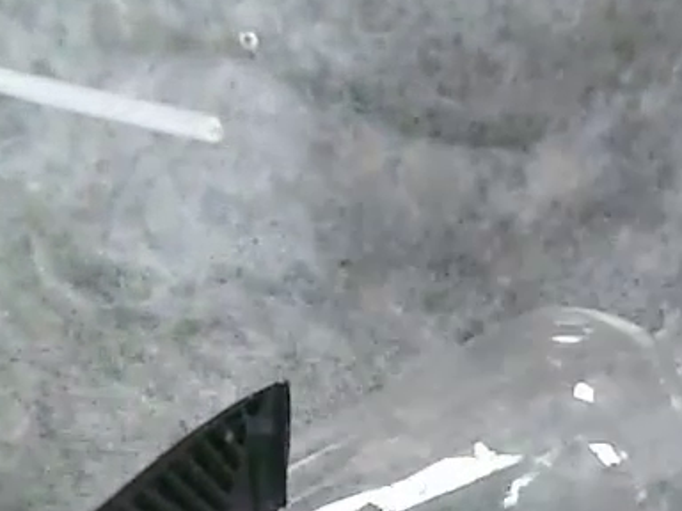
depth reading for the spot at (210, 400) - 0.147 m.
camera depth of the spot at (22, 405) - 0.150 m.
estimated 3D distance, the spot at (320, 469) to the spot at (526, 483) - 0.039 m.
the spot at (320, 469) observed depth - 0.141 m.
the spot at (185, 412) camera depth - 0.149 m.
